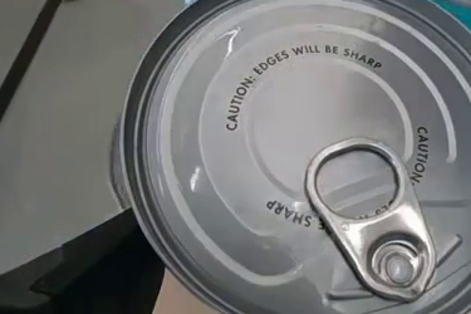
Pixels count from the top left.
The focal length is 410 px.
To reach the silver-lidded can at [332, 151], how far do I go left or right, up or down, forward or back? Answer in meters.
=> Right: 0.001 meters, up: 0.026 meters, back: 0.022 meters
